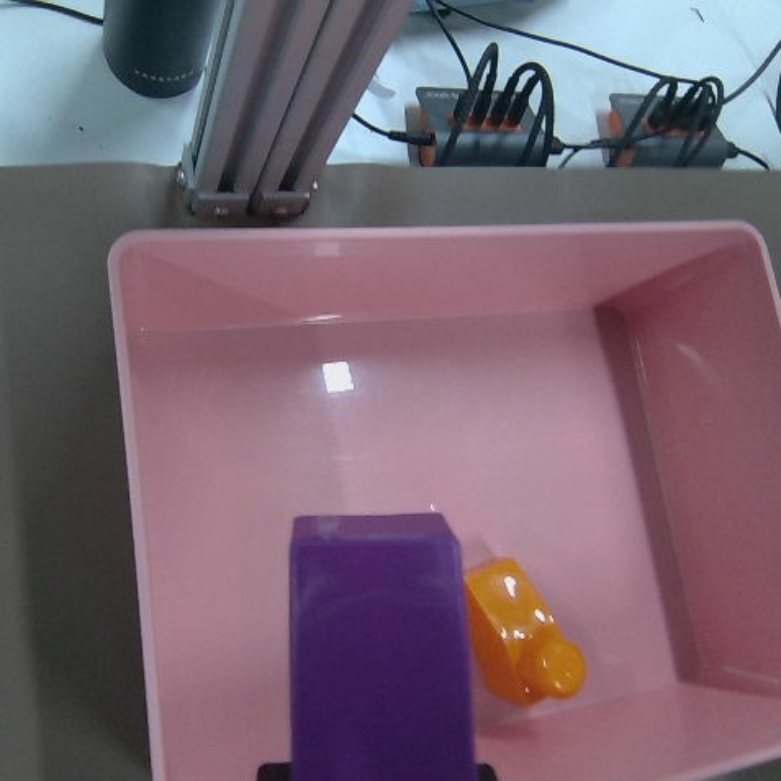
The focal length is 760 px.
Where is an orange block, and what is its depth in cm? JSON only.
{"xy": [531, 663], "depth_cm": 36.1}
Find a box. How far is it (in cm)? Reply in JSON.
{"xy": [578, 392], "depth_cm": 45.3}
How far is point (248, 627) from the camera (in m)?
0.371
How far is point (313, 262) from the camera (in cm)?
34.0
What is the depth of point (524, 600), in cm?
38.4
